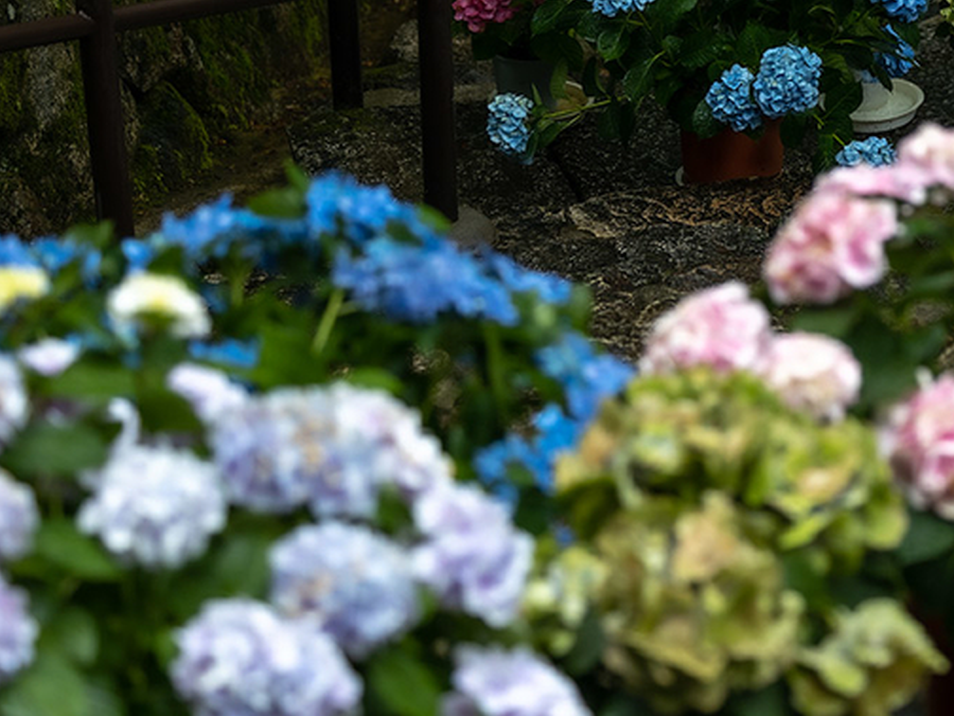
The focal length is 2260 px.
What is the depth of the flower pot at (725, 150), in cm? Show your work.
Opposite edges: (681, 159), (784, 149)
True span ≈ 18.5 cm
Span in pixels = √((784 - 681)² + (159 - 149)²) = 103 px
Depth = focal length × true span / span in pixels = 2260 × 18.5 / 103 = 405.9 cm
